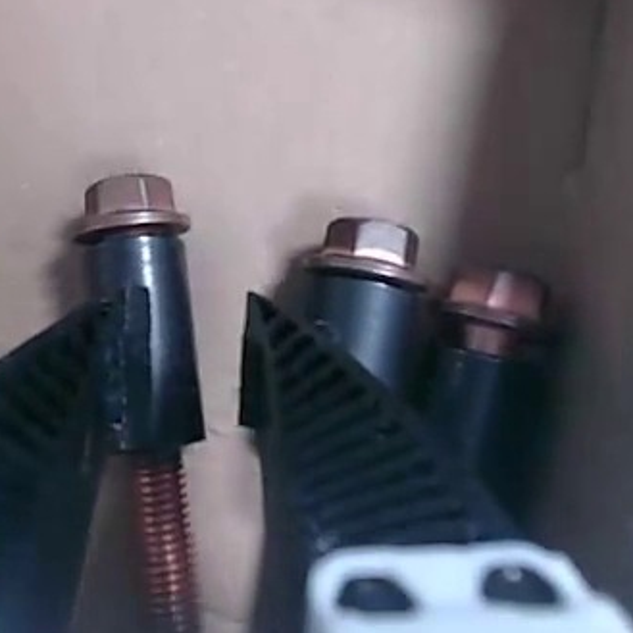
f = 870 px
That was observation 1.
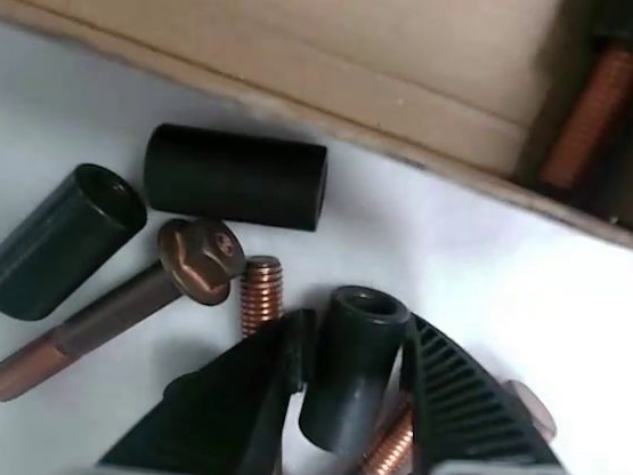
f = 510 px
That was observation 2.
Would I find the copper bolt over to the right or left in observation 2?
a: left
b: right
a
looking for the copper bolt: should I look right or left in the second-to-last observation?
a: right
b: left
a
